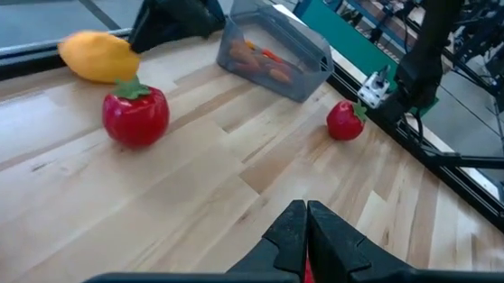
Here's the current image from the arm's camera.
Does a 0.031m opening suffice to grasp the yellow fruit at (96, 53) across its width? Write 1 for yes and 0 for no. Answer: 0
How much distance separates the camera from the yellow fruit at (96, 53)? Answer: 0.315m
